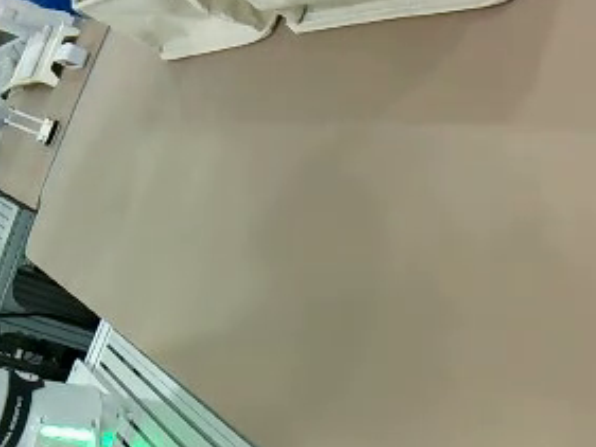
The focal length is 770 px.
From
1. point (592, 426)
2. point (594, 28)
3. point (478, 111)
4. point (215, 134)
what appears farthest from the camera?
point (215, 134)

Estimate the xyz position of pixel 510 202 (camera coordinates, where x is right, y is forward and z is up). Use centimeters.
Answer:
(11.9, 42.3, 1.3)

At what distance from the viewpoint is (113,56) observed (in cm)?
115.5

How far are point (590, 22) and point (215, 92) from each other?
456 millimetres

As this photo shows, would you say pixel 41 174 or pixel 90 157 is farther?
pixel 41 174

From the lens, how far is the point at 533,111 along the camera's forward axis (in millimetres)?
431

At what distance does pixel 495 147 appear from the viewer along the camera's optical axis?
0.446m

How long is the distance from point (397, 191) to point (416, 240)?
0.044 m

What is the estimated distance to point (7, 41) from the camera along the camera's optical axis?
222.0cm

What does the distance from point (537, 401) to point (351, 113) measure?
11.32 inches

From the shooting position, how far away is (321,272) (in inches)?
21.14

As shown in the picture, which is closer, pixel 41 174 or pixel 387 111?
pixel 387 111

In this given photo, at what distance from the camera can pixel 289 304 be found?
0.553 m

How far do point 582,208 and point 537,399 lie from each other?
0.328 feet

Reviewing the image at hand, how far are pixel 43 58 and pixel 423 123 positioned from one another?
6.272 feet

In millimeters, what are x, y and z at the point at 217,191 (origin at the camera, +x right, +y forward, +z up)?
(-73, 706, 30)

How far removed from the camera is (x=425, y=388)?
42.0 cm

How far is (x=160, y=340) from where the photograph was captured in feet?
2.261

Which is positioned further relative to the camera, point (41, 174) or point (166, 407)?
point (41, 174)

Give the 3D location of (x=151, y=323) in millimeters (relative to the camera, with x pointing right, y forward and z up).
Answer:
(-138, 717, -94)

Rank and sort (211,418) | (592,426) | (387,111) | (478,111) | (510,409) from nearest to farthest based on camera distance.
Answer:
(592,426), (510,409), (478,111), (387,111), (211,418)

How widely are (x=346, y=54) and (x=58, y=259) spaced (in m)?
0.577

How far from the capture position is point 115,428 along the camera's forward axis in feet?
3.302
